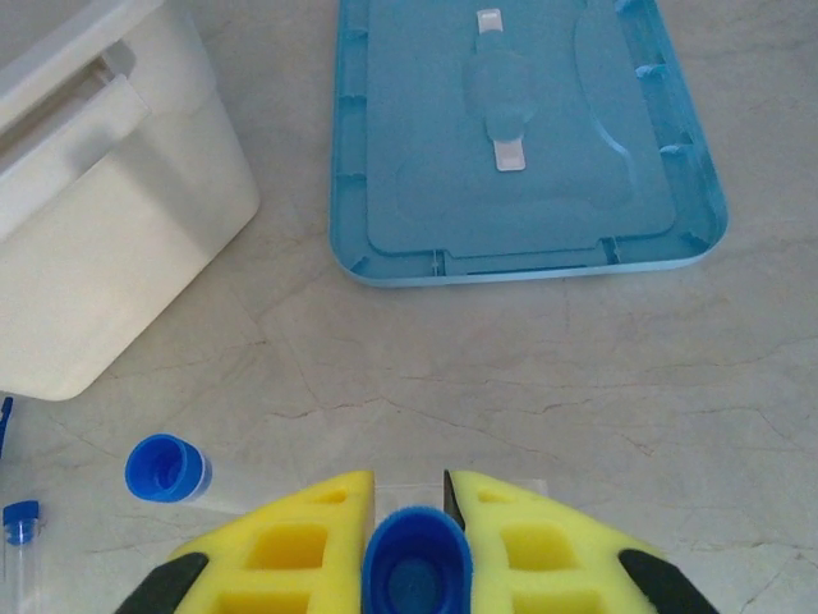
* **farther target (the test tube located at column 21, row 517, the blue cap located at column 166, row 467):** The test tube
* **estimated width of the blue cap located at column 166, row 467:** 1.9 cm
